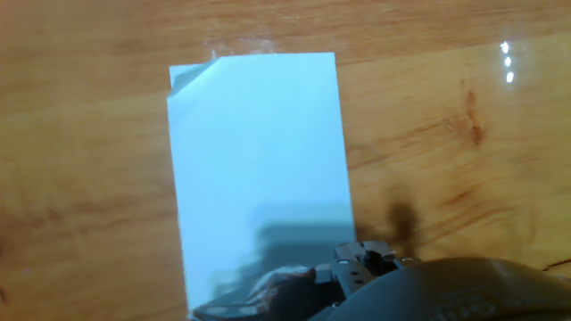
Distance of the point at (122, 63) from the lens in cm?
35.2 cm
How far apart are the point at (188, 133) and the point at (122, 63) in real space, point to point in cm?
8.2 cm
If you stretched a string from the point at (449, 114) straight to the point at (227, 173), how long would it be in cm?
21.1 cm
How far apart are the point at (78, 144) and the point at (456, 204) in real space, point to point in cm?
34.0 cm
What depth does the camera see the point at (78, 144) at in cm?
34.9 cm
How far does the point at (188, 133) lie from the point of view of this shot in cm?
35.4 cm
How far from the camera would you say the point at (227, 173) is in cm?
35.7 cm
